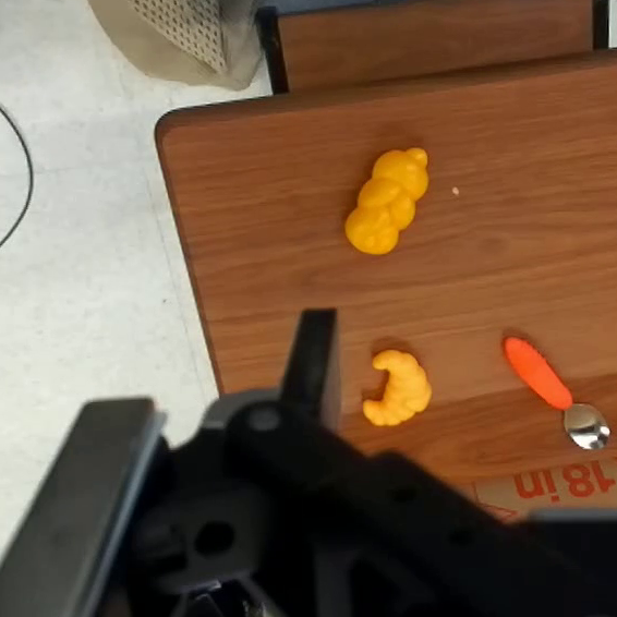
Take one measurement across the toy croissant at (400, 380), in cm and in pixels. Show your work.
Real size ≈ 6.3 cm
Edges: (391, 426), (407, 352)
Size in pixels = √((407 − 391)² + (426 − 352)²) = 76 px
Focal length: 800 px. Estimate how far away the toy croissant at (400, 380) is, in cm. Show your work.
Depth = focal length × real size / size in pixels = 800 × 6.3 / 76 = 66.3 cm
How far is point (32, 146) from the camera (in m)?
1.284
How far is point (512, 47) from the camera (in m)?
1.193
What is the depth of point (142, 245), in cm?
138.8
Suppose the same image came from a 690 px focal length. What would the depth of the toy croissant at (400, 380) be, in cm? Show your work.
Depth = focal length × real size / size in pixels = 690 × 6.3 / 76 = 57.2 cm
